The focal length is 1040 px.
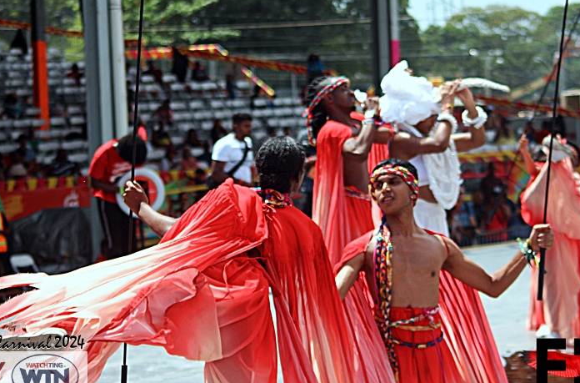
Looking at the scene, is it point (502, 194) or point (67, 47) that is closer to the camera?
point (502, 194)

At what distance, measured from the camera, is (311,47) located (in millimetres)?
47185

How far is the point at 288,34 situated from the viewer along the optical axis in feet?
154

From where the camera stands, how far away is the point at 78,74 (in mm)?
25085

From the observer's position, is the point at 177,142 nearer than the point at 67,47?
Yes

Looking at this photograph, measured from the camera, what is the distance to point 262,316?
3.90 meters

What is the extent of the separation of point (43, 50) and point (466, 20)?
3299 centimetres

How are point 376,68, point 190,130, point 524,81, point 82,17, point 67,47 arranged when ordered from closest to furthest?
point 82,17 → point 376,68 → point 190,130 → point 67,47 → point 524,81

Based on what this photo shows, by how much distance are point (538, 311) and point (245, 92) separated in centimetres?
2016

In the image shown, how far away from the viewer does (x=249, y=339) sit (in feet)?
12.6

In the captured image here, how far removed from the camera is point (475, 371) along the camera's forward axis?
453 centimetres

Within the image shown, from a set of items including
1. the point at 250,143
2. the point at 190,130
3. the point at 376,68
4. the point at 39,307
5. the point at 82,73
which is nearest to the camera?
the point at 39,307

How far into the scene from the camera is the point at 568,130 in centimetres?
2308

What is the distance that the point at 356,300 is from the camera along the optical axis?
438 centimetres

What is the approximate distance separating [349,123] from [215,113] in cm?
1809

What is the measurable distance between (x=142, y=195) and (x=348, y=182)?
7.01 ft

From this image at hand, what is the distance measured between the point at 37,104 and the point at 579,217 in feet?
54.2

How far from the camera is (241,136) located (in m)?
9.78

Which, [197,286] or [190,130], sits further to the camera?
[190,130]

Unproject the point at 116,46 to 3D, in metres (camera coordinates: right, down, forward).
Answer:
(-1.93, -1.61, 11.51)

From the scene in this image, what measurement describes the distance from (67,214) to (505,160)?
7.58m

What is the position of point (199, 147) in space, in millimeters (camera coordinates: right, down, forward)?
(-1774, -867, 20349)

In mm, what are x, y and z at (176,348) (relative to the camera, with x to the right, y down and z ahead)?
(-397, 547, 3629)
